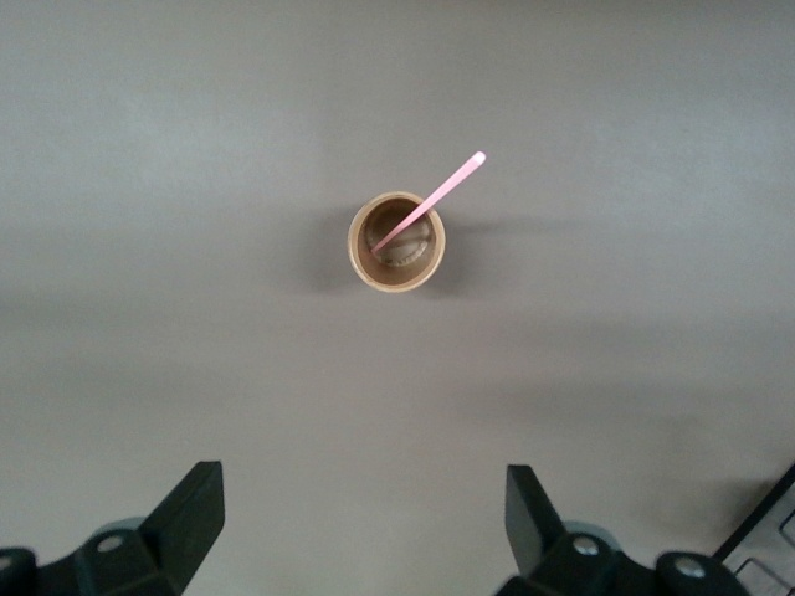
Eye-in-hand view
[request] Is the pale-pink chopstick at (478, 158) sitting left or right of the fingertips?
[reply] Right
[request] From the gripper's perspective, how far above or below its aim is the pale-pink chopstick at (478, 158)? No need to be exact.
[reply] Up by 135mm
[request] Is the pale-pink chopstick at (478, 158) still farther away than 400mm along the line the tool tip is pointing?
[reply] No
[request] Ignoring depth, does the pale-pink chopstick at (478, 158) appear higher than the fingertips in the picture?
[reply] Yes
